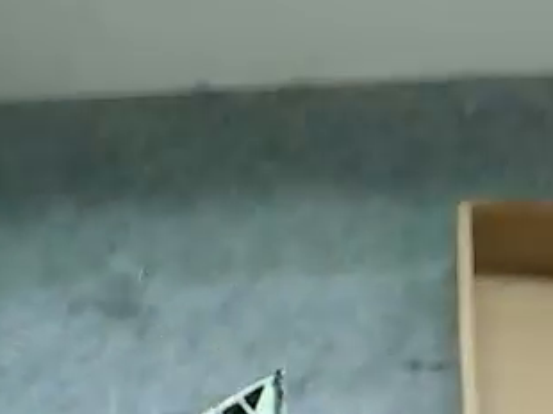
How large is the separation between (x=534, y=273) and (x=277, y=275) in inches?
4.71

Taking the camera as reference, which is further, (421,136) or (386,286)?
(421,136)

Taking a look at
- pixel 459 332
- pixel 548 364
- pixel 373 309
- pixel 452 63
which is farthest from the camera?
pixel 452 63

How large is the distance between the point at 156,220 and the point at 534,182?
19.7cm

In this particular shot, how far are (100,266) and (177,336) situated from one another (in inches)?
2.33

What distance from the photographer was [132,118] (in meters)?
0.474

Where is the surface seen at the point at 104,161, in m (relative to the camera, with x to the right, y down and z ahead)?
(-0.094, -0.024, 0.446)

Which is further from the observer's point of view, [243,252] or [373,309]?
[243,252]

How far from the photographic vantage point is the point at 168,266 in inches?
15.19

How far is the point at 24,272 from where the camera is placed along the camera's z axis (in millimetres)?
387

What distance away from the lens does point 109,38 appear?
1.570ft

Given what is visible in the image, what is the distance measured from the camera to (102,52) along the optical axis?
0.484 metres

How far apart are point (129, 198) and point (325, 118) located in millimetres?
123

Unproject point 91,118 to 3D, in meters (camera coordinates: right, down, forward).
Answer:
(-0.106, -0.050, 0.475)

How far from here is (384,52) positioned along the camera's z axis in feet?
1.617

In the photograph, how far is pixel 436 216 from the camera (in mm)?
404

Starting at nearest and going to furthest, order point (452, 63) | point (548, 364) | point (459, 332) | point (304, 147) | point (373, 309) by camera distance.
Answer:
point (459, 332) < point (548, 364) < point (373, 309) < point (304, 147) < point (452, 63)

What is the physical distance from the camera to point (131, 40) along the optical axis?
48.0cm

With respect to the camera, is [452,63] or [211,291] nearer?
[211,291]

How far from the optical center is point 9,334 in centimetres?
36.0

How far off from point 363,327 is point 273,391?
9.06 inches

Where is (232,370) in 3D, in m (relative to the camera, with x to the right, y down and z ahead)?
(-0.019, 0.070, 0.339)

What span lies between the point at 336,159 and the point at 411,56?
0.323ft
